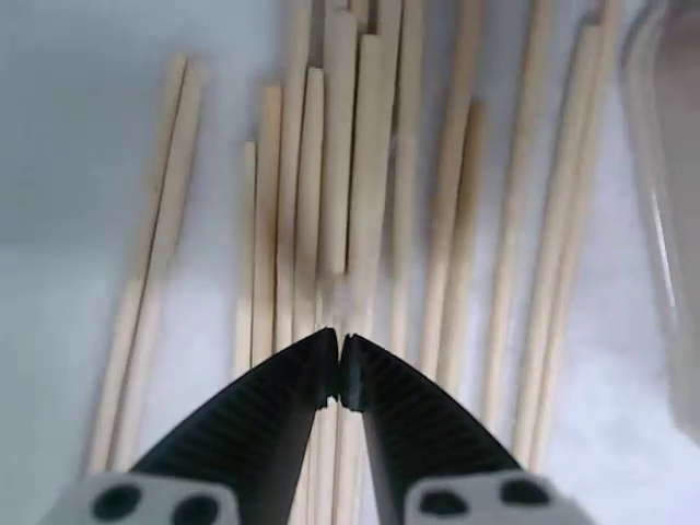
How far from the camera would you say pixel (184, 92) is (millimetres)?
127 millimeters

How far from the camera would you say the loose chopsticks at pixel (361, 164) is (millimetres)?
132 millimeters

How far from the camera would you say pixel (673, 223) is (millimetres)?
136 millimeters

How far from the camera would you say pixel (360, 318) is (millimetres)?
147 millimeters

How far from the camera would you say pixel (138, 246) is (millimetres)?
140 millimeters

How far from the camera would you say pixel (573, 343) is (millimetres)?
151 millimeters

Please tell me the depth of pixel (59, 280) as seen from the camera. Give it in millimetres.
142 millimeters

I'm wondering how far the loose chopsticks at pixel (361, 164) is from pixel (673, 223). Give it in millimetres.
87 millimeters

